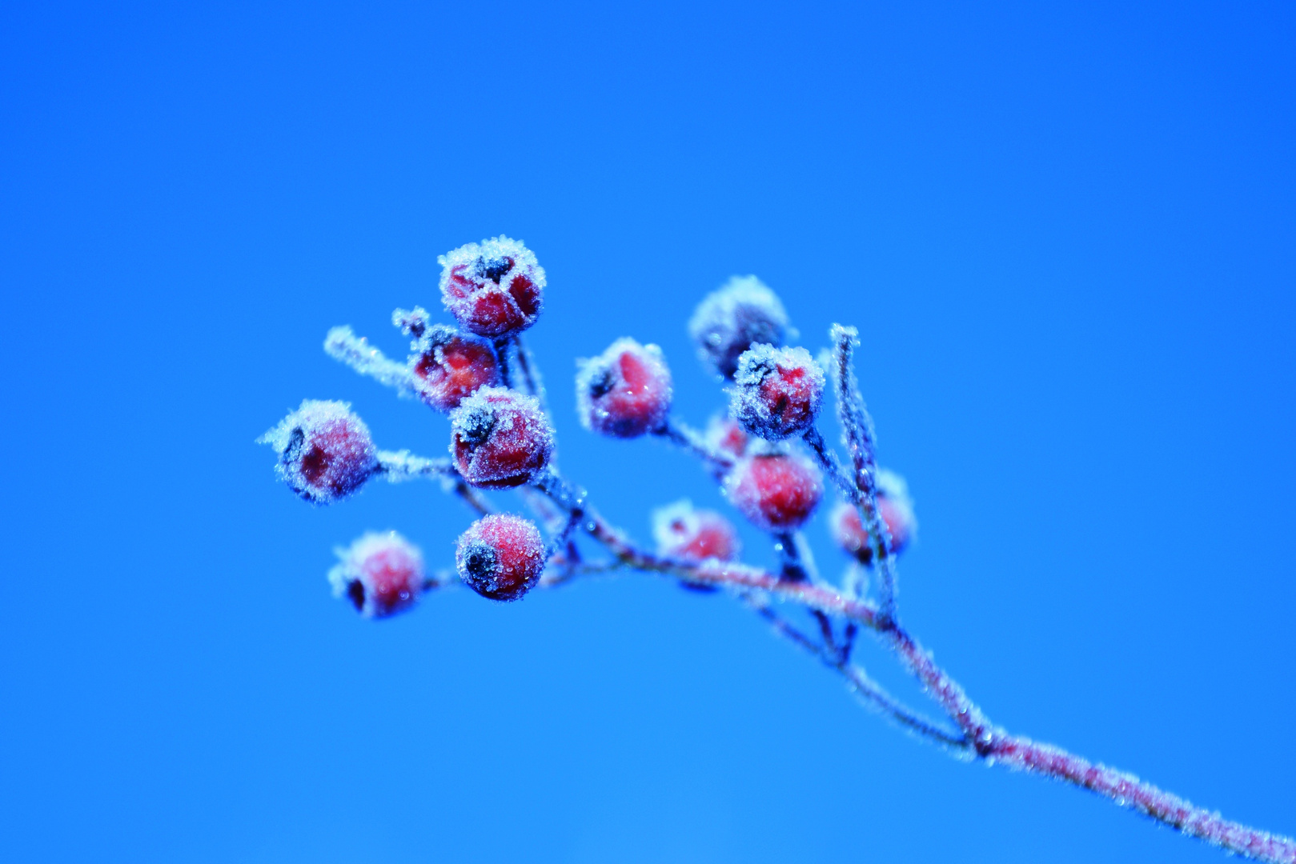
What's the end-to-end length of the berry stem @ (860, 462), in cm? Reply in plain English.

In real life, the berry stem @ (860, 462) is about 2.5 cm long.

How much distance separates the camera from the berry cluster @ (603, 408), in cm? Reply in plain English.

Seen from the camera, the berry cluster @ (603, 408) lies at a depth of 10.2 cm.

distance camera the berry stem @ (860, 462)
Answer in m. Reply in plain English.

The berry stem @ (860, 462) sits 0.098 m from the camera.

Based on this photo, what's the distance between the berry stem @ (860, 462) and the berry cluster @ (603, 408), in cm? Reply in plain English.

The estimated distance from the berry cluster @ (603, 408) to the berry stem @ (860, 462) is 2.3 cm.

